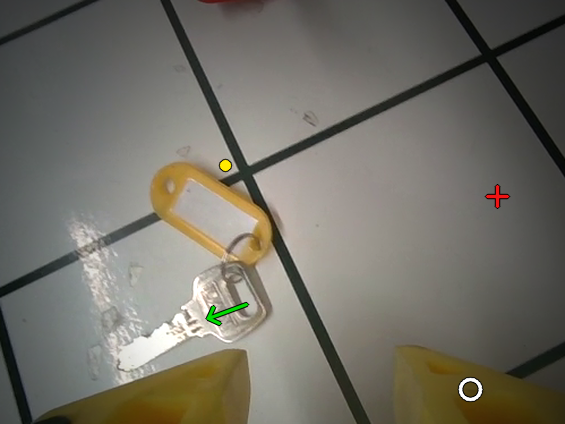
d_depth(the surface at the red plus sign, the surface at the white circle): 7.9 centimeters.
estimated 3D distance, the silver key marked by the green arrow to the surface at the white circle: 10.0 centimeters.
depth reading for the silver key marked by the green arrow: 15.2 centimeters.
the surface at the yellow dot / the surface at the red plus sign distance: 9.7 centimeters.
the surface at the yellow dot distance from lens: 16.5 centimeters.
